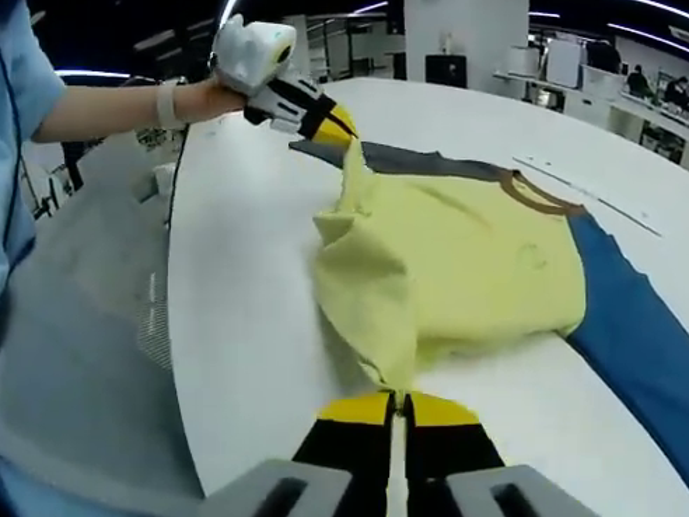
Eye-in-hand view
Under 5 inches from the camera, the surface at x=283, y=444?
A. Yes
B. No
B
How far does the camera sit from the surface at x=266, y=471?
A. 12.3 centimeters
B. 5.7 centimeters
B
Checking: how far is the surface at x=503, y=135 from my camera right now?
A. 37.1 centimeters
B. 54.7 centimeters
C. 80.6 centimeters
B
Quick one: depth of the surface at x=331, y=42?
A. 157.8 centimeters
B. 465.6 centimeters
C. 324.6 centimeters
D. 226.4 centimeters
B
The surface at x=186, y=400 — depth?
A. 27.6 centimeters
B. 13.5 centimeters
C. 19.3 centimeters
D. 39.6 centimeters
C
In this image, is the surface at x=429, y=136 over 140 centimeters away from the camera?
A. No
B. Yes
A
